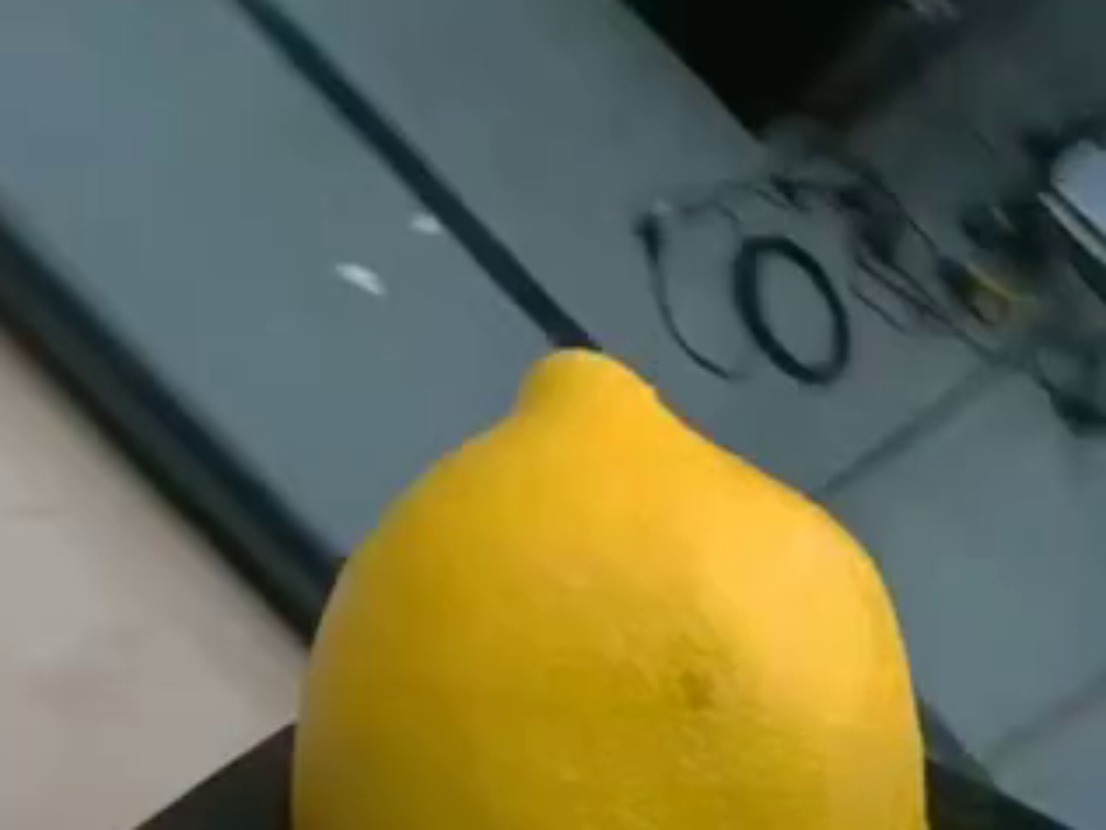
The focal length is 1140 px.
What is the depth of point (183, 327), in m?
1.376
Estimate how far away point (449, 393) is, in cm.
156.1
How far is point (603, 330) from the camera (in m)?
1.777
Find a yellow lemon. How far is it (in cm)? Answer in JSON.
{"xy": [617, 782], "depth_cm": 7.1}
